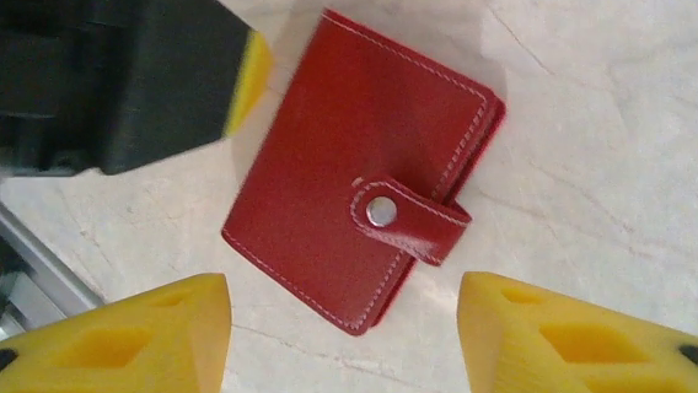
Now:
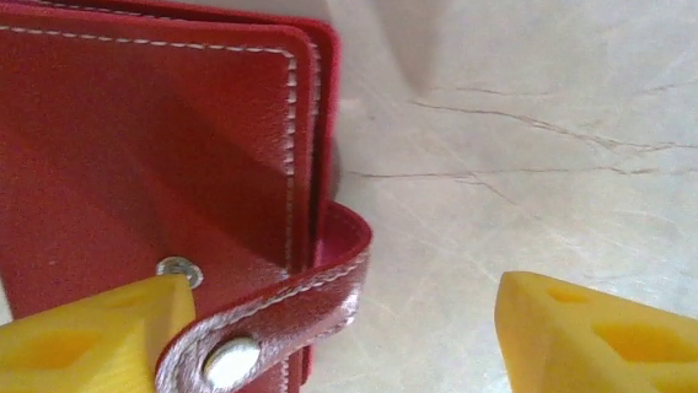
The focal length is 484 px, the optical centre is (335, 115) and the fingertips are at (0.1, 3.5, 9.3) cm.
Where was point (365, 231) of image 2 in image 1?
[469, 217]
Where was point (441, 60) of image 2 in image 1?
[552, 144]
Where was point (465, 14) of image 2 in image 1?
[573, 125]
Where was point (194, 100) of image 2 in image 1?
[422, 102]
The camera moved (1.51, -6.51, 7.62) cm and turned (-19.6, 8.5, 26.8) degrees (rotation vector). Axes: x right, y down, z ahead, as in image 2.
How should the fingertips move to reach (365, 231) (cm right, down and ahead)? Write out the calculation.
Same point in image 1: (469, 217)
Lens distortion: small
With the camera's turn undone = (469, 217) rotated by (19.6, -8.5, -26.8) degrees = (389, 1)
Parallax in y = 1 - 231 = -230 px
Pixels from centre = 1 - 115 = -114 px
Depth = (focal length · move down - pixels from centre · move ahead) / parallax = (484 · (-6.51) - (-114) · 7.62) / (-230) = (-3150.84 - (-868.68)) / (-230) = -2282.16 / (-230) = 9.9 cm
Right of the camera = (x - centre x) · depth / focal length = (365 - 335) · 9.9 / 484 = 0.6 cm
Down from the camera = (y - centre y) · depth / focal length = (231 - 115) · 9.9 / 484 = 2.4 cm
Offset = (right, down, depth) - fingertips = (0.6, 2.4, 9.9) - (0.1, 3.5, 9.3) = (0.5, -1.1, 0.6) cm
Between the fingers? maybe
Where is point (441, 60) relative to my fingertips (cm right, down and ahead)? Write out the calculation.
Same point in image 1: (552, 144)
Lens distortion: small
With the camera's turn undone = (552, 144) rotated by (19.6, -8.5, -26.8) degrees = (435, -105)
Parallax in y = -105 - 60 = -165 px
Pixels from centre = -105 - 115 = -220 px
Depth = (focal length · move down - pixels from centre · move ahead) / parallax = (484 · (-6.51) - (-220) · 7.62) / (-165) = (-3150.84 - (-1676.4)) / (-165) = -1474.44 / (-165) = 8.9 cm
Right of the camera = (x - centre x) · depth / focal length = (441 - 335) · 8.9 / 484 = 1.9 cm
Down from the camera = (y - centre y) · depth / focal length = (60 - 115) · 8.9 / 484 = -1.0 cm
Offset = (right, down, depth) - fingertips = (1.9, -1.0, 8.9) - (0.1, 3.5, 9.3) = (1.8, -4.5, -0.4) cm
Between the fingers? no
